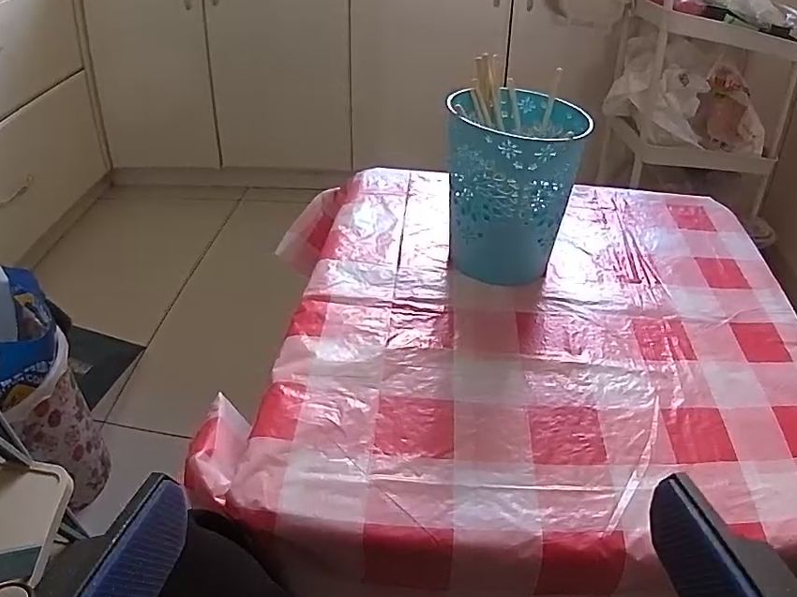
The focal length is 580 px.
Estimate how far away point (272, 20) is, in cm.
126.9
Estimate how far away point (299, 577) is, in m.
0.37
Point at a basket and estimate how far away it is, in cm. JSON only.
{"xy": [510, 183], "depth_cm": 49.7}
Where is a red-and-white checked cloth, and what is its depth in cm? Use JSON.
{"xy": [453, 458], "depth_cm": 40.5}
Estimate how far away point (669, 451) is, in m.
0.41
